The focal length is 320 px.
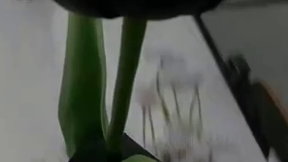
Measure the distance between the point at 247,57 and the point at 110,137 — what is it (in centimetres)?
194.0

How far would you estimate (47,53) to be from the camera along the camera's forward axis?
2.166 ft

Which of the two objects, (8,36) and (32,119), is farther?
(8,36)

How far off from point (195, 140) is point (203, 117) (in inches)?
2.11

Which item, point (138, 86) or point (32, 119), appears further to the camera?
point (138, 86)

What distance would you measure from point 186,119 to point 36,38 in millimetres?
368

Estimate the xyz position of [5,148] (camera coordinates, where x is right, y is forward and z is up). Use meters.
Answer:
(-0.244, 0.517, -0.120)

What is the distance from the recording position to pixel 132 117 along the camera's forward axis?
59.7 cm

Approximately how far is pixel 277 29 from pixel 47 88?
6.042 feet

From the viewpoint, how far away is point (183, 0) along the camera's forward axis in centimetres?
6.7

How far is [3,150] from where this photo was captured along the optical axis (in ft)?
1.685

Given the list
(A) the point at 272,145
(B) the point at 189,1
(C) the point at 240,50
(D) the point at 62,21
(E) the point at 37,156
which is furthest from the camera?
(C) the point at 240,50

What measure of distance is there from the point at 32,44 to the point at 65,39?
75 mm

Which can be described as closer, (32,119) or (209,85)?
(32,119)

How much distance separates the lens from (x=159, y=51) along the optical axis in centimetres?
71.0

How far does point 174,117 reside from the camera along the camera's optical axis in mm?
612

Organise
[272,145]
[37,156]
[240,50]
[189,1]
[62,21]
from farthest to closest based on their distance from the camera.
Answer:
[240,50] → [62,21] → [272,145] → [37,156] → [189,1]

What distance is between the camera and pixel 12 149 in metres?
0.518

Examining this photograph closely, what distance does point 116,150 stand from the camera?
0.090 meters

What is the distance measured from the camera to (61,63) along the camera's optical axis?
2.134 feet

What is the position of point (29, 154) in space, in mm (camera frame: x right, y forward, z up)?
(-199, 519, -129)

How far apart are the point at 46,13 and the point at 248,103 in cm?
48.7

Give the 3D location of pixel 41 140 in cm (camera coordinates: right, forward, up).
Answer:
(-18.4, 53.8, -10.8)
